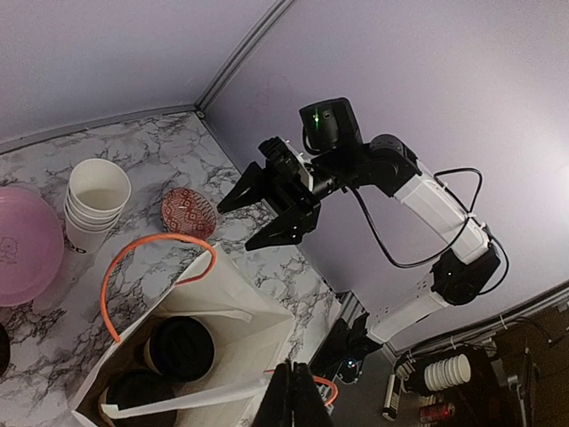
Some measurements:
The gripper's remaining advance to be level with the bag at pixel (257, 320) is 19.3 cm.
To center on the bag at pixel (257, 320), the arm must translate left.
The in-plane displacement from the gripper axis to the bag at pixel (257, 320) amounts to 4.0 cm left and 15.9 cm down.
